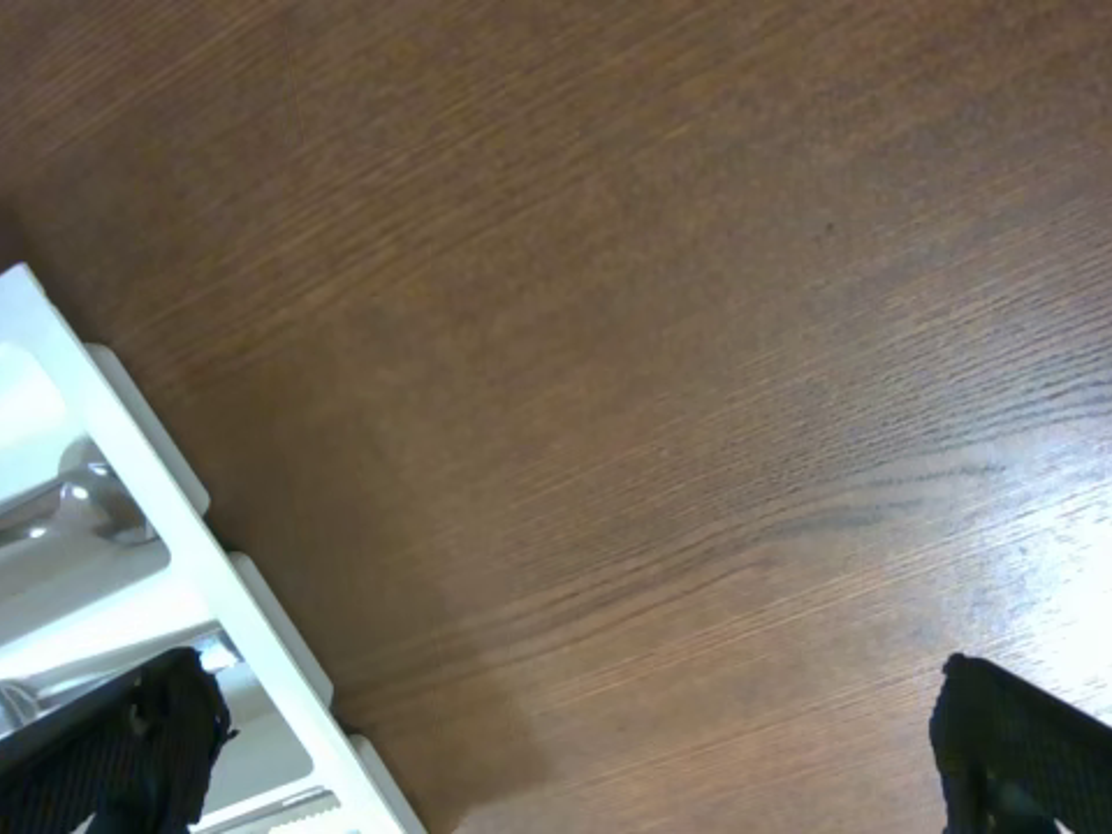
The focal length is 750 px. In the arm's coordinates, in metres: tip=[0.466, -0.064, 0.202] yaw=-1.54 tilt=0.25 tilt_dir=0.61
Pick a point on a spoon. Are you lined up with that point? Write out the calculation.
Spoon: at (82, 506)
Going straight down, the gripper lands at: (648, 387)
Error right in the image ≈ -0.259 m
Error up in the image ≈ -0.065 m
Image right, in the arm's axes = (cos(yaw), sin(yaw)) = (cos(-1.54), sin(-1.54)) = (0.031, -1.000)
Image up, in the arm's axes = (-sin(yaw), cos(yaw)) = (1.000, 0.031)
Move = error right × image right + error up × image up = -0.259 × (0.031, -1.000) + (-0.065) × (1.000, 0.031) = (-0.073, 0.257) m
Goal = tip + move = (0.466, -0.064) + (-0.073, 0.257) = (0.393, 0.193) m
Length of the move = √((-0.073)² + 0.257²) = 0.267 m
Lined up (within 0.02 m)? 0.267 ≥ 0.02, so no
